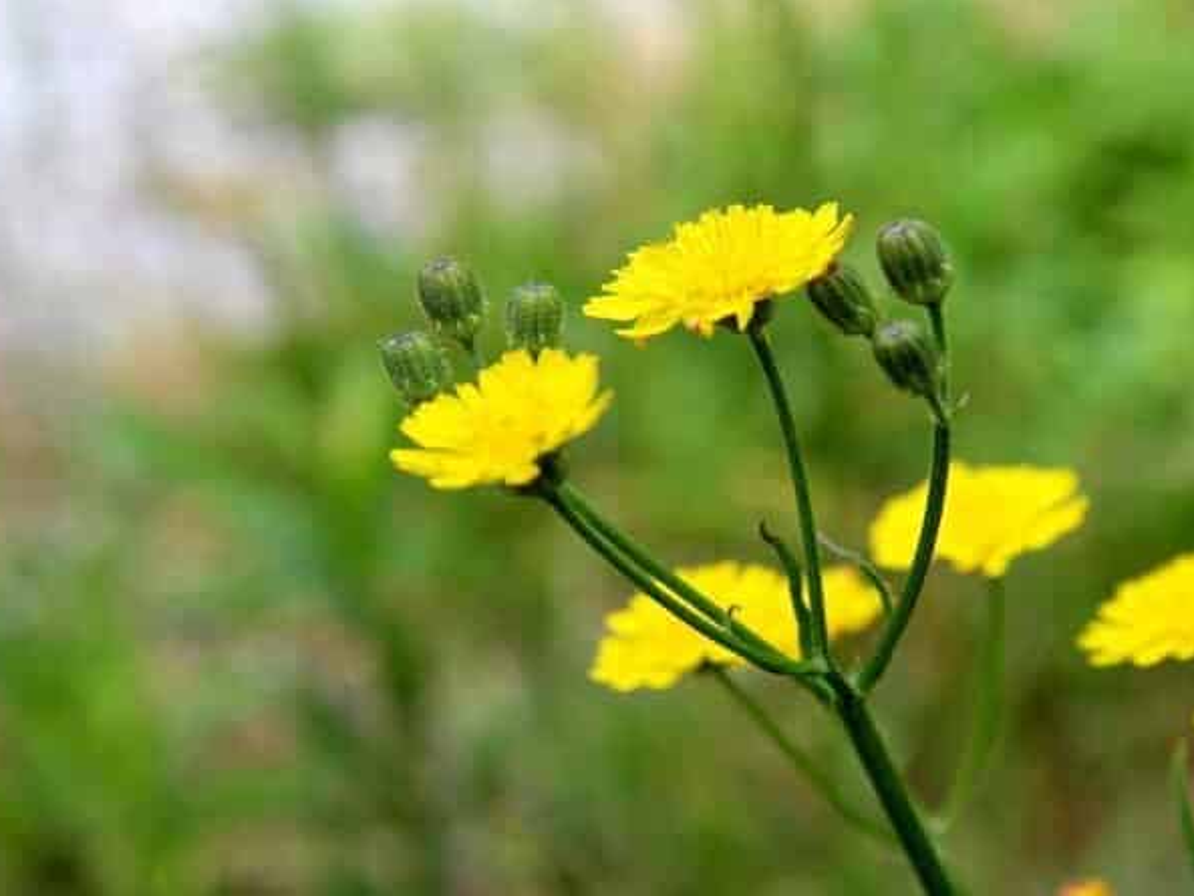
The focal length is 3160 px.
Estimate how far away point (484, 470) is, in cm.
25.5
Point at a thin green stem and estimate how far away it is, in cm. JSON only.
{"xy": [798, 496], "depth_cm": 26.5}
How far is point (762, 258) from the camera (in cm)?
26.2
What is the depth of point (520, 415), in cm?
25.7
